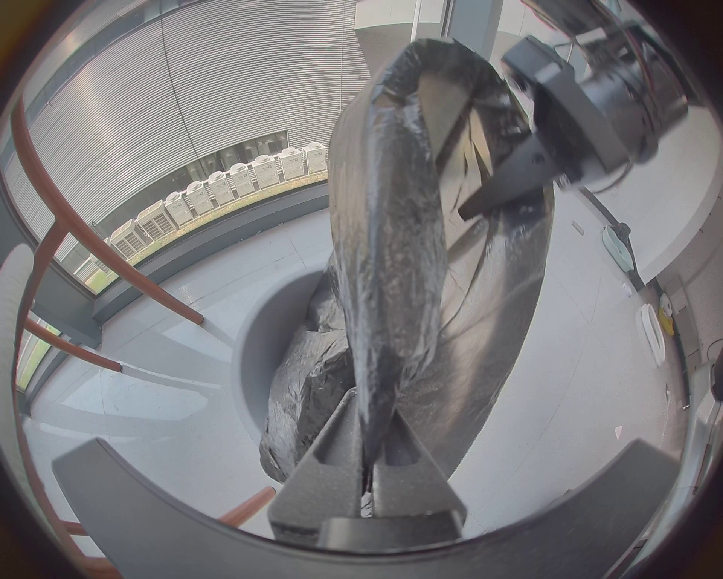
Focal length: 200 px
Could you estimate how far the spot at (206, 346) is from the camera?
Roughly 39 centimetres.
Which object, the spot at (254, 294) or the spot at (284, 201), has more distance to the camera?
The spot at (284, 201).
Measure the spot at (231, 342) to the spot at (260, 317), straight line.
Roughly 30 centimetres.
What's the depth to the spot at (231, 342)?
Roughly 40 centimetres.
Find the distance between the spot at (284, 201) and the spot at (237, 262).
Roughly 25 centimetres.
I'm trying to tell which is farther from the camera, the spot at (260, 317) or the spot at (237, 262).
The spot at (237, 262).
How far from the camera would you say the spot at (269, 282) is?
Roughly 49 centimetres.
